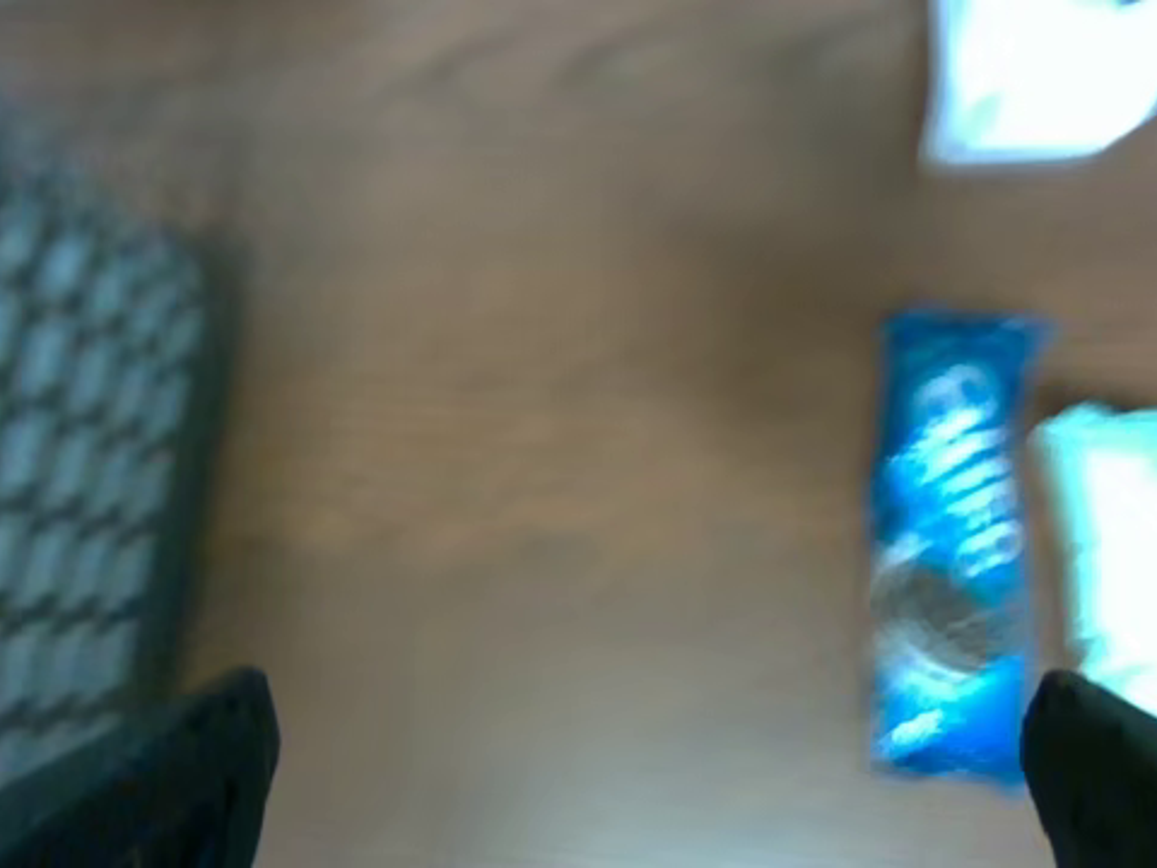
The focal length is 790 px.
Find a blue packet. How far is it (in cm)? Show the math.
Position in the image: (953, 582)
Endpoints: (945, 772), (961, 314)
Size in pixels = √((961 − 945)² + (772 − 314)²) = 458 px
True size ≈ 19.2 cm
Depth = focal length × true size / size in pixels = 790 × 19.2 / 458 = 33.1 cm
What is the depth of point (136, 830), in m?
0.075
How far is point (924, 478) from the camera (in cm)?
31.7
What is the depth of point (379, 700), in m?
0.347
